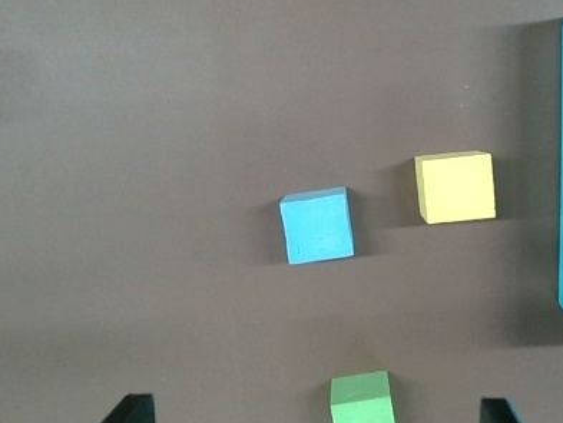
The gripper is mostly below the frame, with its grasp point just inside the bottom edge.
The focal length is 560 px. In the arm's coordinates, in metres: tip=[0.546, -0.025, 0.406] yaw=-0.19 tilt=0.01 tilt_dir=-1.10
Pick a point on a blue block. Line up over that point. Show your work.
Blue block: pixel (315, 217)
Where the gripper would land: (340, 226)
Gap right in the image ≈ -0.022 m
Gap up in the image ≈ 0.009 m
Image right, in the arm's axes = (cos(yaw), sin(yaw)) = (cos(-0.19), sin(-0.19)) = (0.982, -0.189)
Image up, in the arm's axes = (-sin(yaw), cos(yaw)) = (0.189, 0.982)
Move = gap right × image right + gap up × image up = -0.022 × (0.982, -0.189) + 0.009 × (0.189, 0.982) = (-0.020, 0.013) m
Target = tip + move = (0.546, -0.025) + (-0.020, 0.013) = (0.526, -0.012) m
Distance to move = √((-0.020)² + 0.013²) = 0.024 m
Already lined up (within 0.02 m)? 0.024 ≥ 0.02, so no
